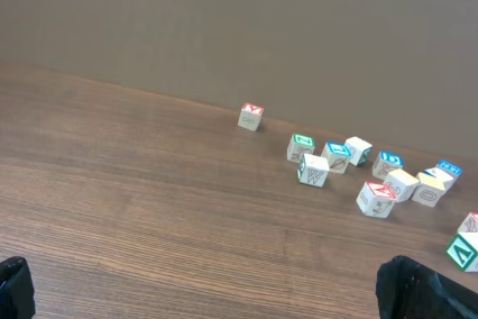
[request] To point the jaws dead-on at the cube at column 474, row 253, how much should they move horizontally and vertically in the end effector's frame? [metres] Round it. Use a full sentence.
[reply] Move the gripper 0.27 m to the right and 0.19 m down.
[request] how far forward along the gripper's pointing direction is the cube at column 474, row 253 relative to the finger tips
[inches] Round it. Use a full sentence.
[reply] The cube at column 474, row 253 lies ahead of the gripper tips, along the gripper axis, by 9 in.
